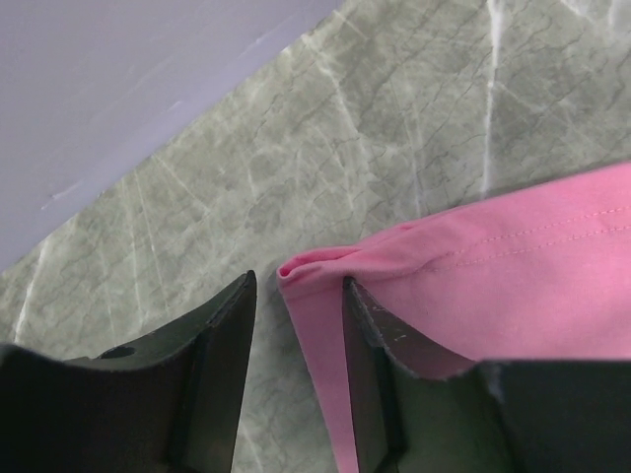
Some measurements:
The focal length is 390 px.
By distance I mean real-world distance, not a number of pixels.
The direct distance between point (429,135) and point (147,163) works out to 125 millimetres.
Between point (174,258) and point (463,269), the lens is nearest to point (463,269).
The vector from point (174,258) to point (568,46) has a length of 177 millimetres.
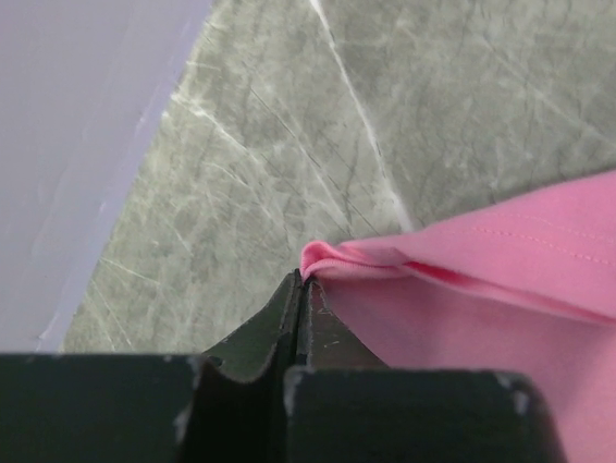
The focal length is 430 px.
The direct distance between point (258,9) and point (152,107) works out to 65 millimetres.
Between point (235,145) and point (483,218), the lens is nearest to point (483,218).
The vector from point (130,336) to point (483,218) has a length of 161 millimetres.
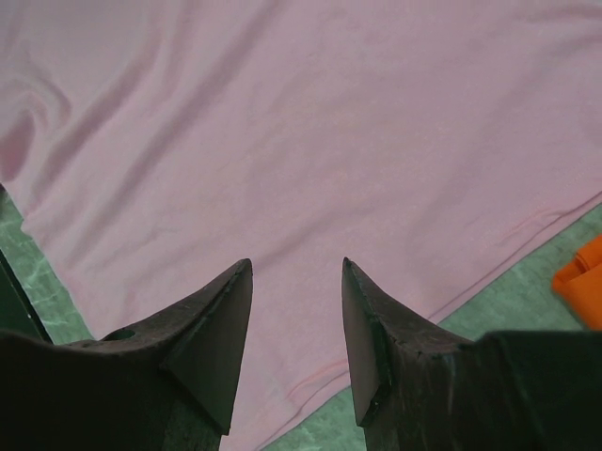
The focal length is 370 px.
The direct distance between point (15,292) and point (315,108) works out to 350 millimetres.
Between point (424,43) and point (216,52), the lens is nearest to point (424,43).
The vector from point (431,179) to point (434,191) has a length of 8 millimetres.
